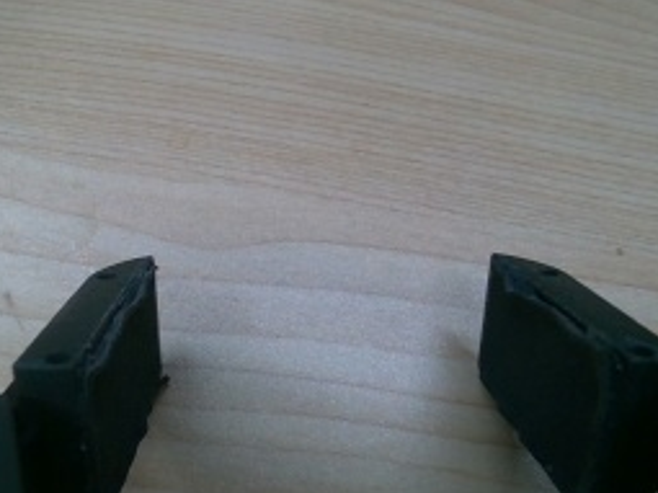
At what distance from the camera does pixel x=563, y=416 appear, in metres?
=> 0.07m.
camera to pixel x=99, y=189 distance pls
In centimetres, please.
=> About 12cm.
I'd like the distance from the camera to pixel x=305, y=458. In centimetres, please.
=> 10cm or so.
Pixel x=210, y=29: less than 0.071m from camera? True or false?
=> False
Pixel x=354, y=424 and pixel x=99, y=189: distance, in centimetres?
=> Straight line: 8cm.
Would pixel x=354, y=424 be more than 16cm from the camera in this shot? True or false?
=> False
